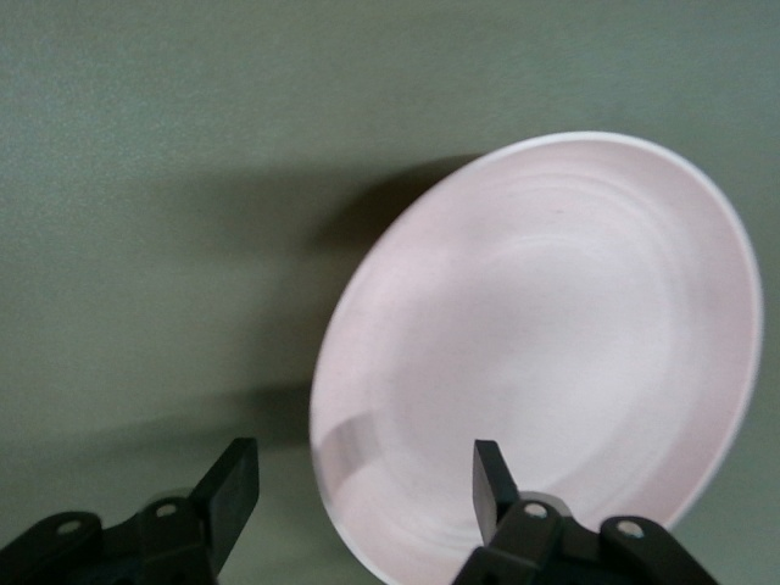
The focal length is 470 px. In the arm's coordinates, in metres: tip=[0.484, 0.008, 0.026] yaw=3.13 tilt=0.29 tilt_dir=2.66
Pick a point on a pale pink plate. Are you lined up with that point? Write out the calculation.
Pale pink plate: pixel (536, 354)
Going straight down, the gripper lands at: (353, 445)
Error right in the picture ≈ 0.084 m
Error up in the picture ≈ 0.027 m
Picture right, in the arm's axes = (cos(yaw), sin(yaw)) = (cos(3.13), sin(3.13)) = (-1.000, 0.012)
Picture up, in the arm's axes = (-sin(yaw), cos(yaw)) = (-0.012, -1.000)
Move = error right × picture right + error up × picture up = 0.084 × (-1.000, 0.012) + 0.027 × (-0.012, -1.000) = (-0.084, -0.026) m
New position = tip + move = (0.484, 0.008) + (-0.084, -0.026) = (0.400, -0.018) m
Length of the move = √((-0.084)² + (-0.026)²) = 0.088 m
Lined up (within 0.02 m)? 0.088 ≥ 0.02, so no
